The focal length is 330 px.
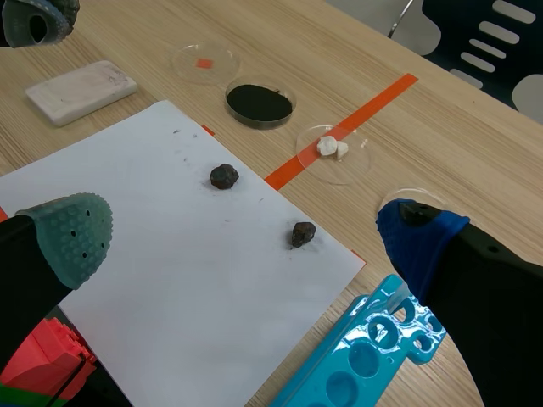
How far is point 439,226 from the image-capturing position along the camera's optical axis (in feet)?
0.282

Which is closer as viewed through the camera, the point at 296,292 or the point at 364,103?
the point at 296,292

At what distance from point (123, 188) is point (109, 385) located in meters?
0.170

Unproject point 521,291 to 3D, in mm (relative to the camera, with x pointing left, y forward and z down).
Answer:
(-48, 65, 18)

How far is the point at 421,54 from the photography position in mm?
1056

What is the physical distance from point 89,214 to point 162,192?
0.233 m

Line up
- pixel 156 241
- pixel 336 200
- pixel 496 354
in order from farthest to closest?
pixel 336 200 > pixel 156 241 > pixel 496 354

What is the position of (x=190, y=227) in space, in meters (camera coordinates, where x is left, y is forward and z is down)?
(0.079, 0.306, 0.024)

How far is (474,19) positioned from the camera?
0.891 meters

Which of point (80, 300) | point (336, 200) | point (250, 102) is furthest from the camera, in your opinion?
point (250, 102)

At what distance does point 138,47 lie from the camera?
0.446 metres

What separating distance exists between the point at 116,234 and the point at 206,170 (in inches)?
4.16

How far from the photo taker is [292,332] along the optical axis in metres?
0.266

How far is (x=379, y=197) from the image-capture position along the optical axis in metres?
0.357

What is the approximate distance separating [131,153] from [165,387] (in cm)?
22.5

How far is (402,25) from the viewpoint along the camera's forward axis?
101.3cm

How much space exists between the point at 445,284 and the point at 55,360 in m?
0.217

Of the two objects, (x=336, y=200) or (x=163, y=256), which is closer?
(x=163, y=256)

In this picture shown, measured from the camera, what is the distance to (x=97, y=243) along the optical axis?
10.1cm

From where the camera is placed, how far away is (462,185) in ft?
1.258

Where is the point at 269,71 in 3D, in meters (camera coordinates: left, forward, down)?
(0.010, 0.454, -0.179)

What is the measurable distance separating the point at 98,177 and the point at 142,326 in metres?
0.156

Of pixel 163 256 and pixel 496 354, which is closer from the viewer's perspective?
pixel 496 354
